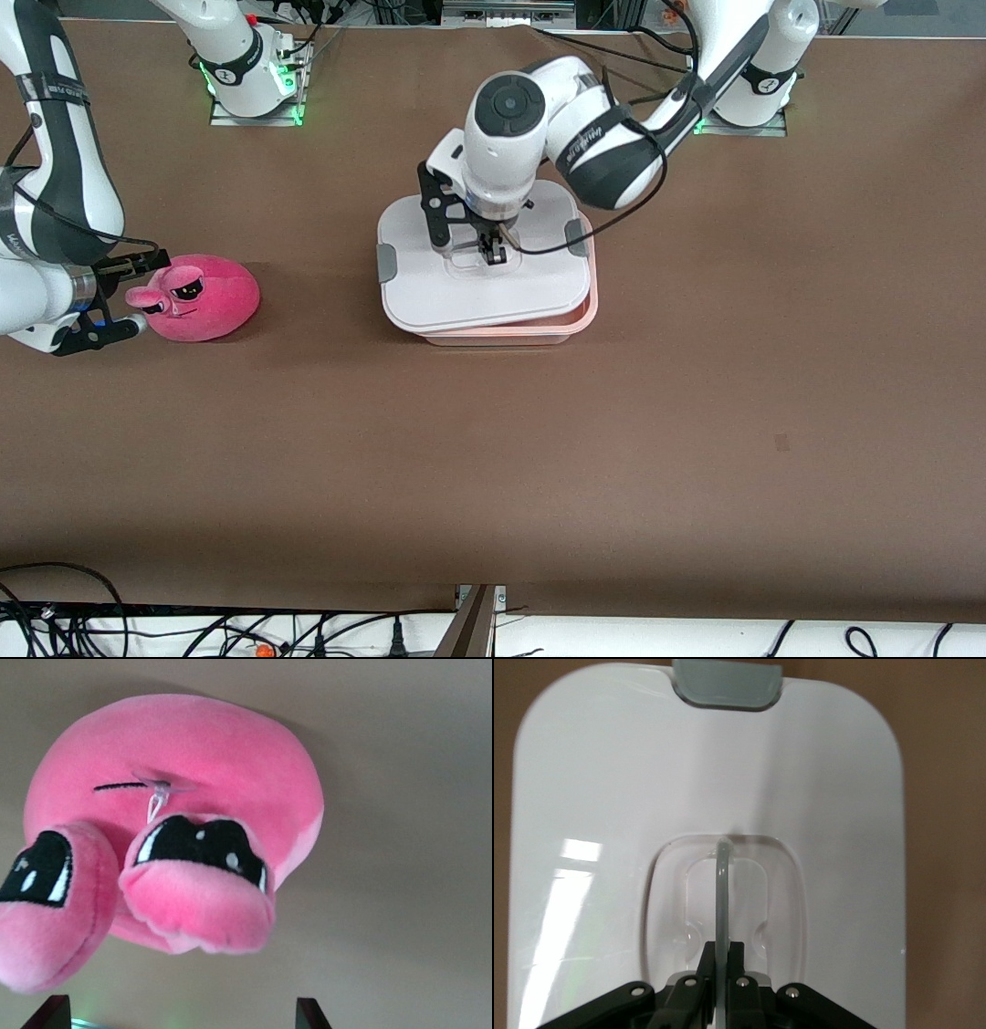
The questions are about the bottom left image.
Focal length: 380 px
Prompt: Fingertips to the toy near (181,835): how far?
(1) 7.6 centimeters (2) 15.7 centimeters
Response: (1) 7.6 centimeters

